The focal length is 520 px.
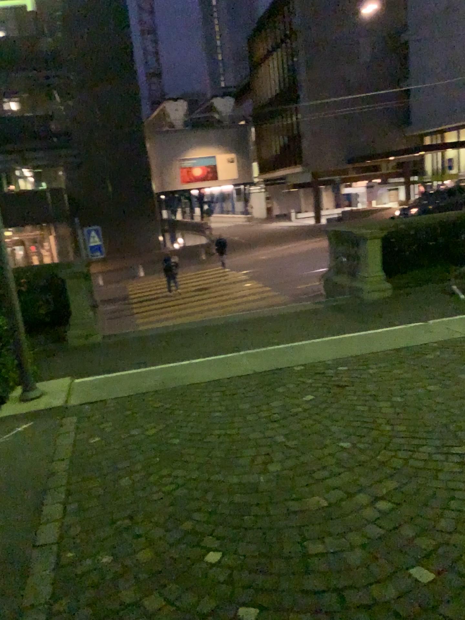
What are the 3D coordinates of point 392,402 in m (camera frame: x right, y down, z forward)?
(1.17, 0.72, 3.77)

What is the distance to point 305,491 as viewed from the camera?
2766 mm

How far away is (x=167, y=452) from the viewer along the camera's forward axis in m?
3.36

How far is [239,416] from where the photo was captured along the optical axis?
3.83 metres

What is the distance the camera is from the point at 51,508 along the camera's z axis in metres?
2.84

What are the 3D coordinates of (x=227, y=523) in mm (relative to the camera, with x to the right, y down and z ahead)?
(-19, 1087, 2553)

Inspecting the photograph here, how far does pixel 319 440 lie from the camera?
3.32 meters

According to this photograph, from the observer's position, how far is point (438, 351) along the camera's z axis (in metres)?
4.73

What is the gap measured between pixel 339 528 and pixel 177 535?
0.78 m

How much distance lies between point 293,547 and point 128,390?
262cm

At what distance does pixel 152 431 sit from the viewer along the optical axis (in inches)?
146

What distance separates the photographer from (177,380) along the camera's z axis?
4.75m

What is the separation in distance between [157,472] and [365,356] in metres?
2.52

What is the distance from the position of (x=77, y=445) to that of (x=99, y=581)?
145 centimetres

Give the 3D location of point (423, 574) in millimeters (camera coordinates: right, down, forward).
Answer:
(781, 1099, 2096)

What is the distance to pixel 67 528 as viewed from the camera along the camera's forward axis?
2652 mm

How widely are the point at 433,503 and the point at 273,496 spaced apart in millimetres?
798
